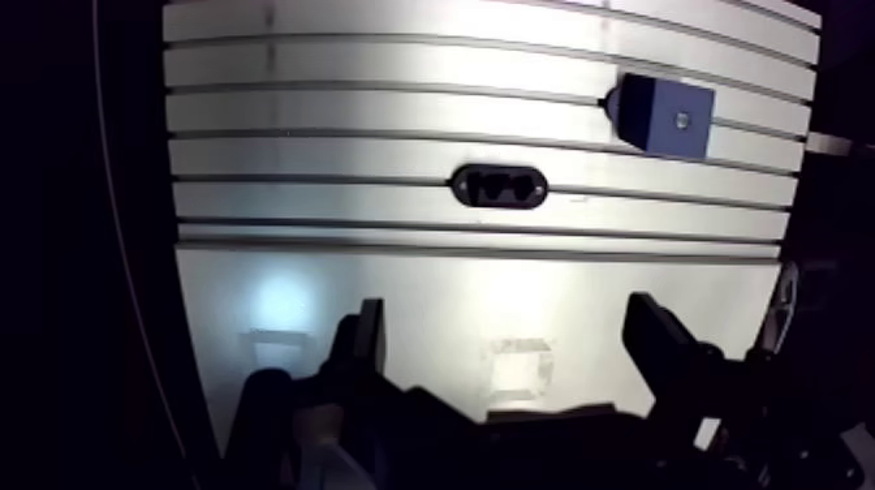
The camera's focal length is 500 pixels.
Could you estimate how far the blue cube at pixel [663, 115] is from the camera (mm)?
Approx. 432 mm
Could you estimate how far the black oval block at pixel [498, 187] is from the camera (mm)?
Approx. 512 mm
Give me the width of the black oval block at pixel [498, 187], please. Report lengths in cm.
Approx. 4.6 cm
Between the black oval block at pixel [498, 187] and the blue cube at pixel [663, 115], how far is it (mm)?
Approx. 187 mm
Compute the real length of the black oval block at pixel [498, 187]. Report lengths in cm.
Approx. 11.0 cm
